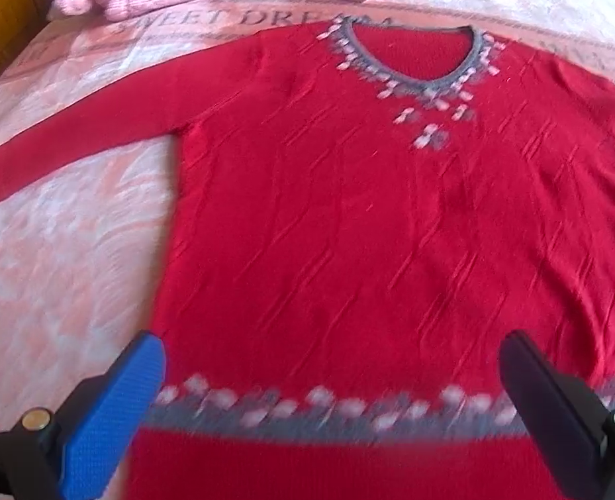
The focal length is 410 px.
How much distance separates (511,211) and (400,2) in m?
0.379

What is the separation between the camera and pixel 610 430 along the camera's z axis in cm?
6.0

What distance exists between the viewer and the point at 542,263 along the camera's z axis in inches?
10.39

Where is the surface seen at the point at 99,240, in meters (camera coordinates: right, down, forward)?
(-0.171, -0.005, 0.303)

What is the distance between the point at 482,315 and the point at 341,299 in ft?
0.314

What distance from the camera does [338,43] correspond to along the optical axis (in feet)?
1.410

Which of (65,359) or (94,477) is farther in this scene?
(65,359)

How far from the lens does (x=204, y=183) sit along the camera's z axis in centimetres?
32.3

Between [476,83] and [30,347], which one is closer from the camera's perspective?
[30,347]

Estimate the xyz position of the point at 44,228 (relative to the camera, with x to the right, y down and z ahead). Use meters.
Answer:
(-0.239, -0.015, 0.313)

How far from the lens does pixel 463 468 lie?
0.660ft

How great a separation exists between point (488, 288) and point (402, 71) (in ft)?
0.839

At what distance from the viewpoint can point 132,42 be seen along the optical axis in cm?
47.2

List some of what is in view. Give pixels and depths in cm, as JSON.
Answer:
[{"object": "pink patterned bed cover", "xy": [18, 265], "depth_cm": 29.6}, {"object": "red knitted long-sleeved sweater", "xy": [396, 213], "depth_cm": 29.6}]

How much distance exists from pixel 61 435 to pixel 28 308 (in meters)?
0.273

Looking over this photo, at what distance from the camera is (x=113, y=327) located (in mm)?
266

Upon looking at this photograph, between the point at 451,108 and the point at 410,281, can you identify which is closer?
the point at 410,281

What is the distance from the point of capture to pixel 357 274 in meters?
0.272
